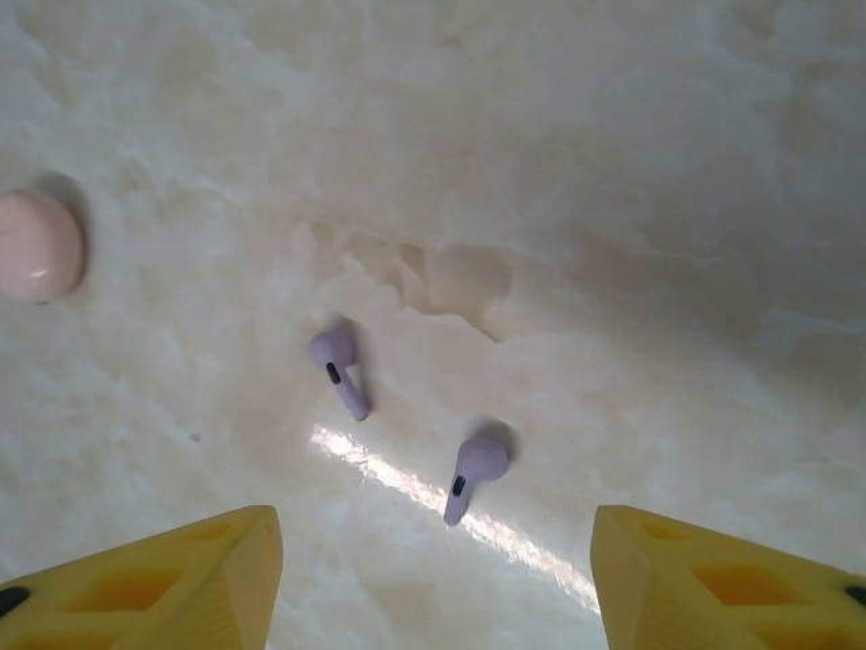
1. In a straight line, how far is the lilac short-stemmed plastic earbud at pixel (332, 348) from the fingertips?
It measures 10.2 cm.
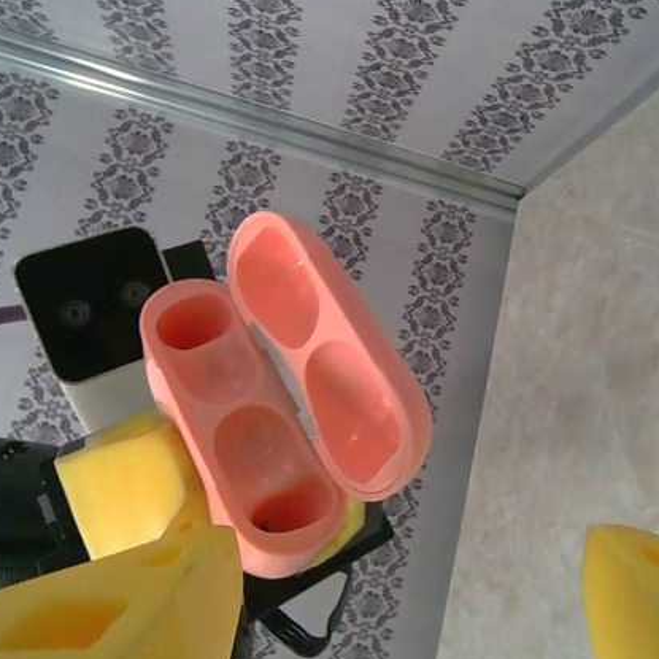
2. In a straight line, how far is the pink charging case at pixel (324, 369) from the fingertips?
It measures 3.8 cm.
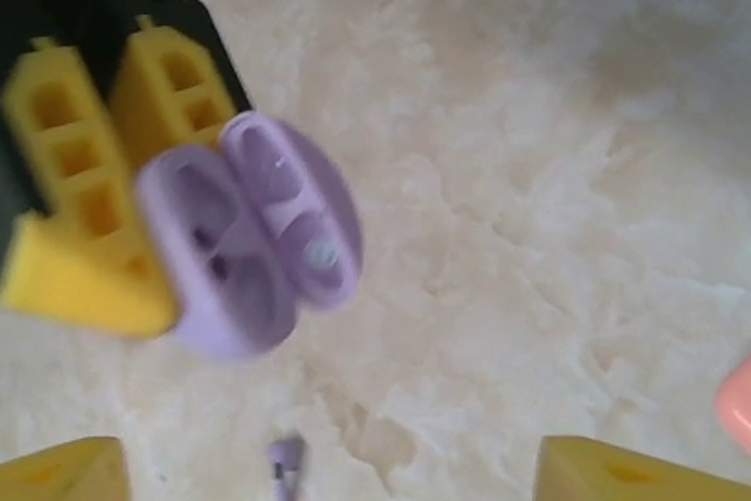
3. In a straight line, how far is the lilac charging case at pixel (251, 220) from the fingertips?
It measures 7.6 cm.
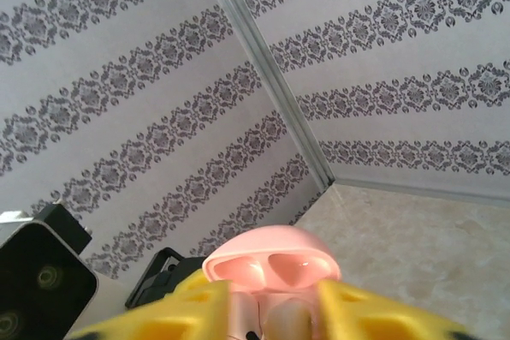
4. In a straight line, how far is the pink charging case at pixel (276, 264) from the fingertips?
It measures 1.4 cm.
